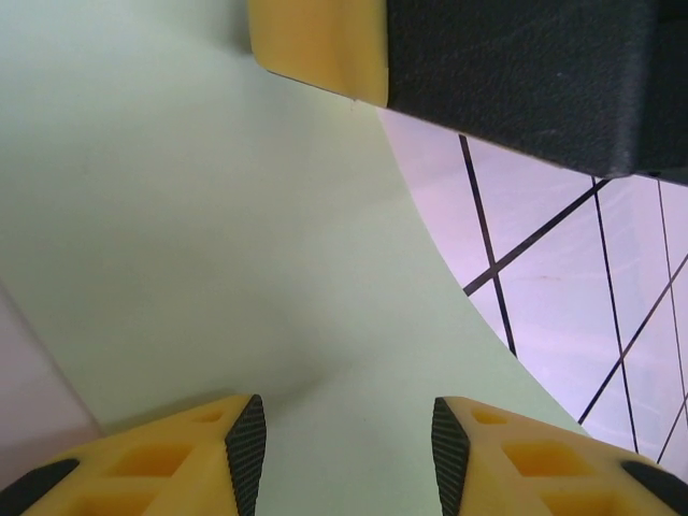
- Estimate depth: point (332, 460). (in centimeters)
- 11.2 centimeters
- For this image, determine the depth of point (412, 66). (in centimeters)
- 5.8 centimeters
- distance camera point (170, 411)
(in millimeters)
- 86 millimeters
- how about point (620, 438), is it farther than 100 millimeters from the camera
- yes
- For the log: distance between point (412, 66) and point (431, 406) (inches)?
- 4.3 inches
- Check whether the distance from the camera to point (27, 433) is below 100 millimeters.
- yes
